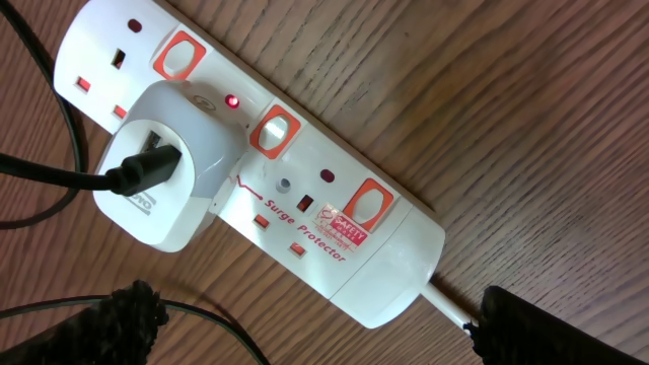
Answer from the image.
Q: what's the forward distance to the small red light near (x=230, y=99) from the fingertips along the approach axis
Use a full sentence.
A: To be level with the small red light near (x=230, y=99), the gripper must still advance 7.7 centimetres.
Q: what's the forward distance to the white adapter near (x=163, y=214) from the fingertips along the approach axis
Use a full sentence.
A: To be level with the white adapter near (x=163, y=214), the gripper must still advance 4.5 centimetres.
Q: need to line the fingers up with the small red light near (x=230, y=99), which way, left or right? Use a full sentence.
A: Relative to the gripper, the small red light near (x=230, y=99) is on the left.
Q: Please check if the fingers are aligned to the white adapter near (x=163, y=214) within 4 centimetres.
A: No
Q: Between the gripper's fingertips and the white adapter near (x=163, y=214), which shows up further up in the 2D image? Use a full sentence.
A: The white adapter near (x=163, y=214) is further up in the 2D image.
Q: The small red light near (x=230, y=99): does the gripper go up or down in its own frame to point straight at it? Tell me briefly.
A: You'd move up.
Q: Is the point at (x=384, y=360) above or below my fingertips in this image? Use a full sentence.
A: In the image, the point at (x=384, y=360) is below the fingertips.
